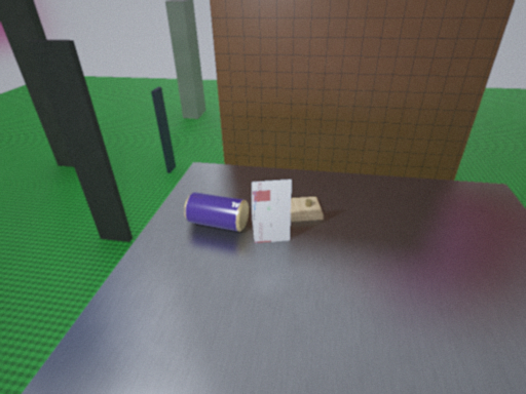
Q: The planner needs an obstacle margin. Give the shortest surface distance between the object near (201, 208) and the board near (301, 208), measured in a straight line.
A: roughly 0.092 metres
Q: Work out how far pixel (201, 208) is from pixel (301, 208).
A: roughly 0.220 metres
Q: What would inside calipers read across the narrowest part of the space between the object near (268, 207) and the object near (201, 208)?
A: roughly 0.010 metres
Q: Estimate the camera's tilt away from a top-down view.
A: roughly 56°
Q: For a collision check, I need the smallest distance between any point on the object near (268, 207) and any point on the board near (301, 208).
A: roughly 0.014 metres
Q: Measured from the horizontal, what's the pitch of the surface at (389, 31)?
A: roughly 90°
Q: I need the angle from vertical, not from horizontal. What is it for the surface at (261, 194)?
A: roughly 0°
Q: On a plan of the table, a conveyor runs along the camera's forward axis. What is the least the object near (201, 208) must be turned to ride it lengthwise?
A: roughly 72°
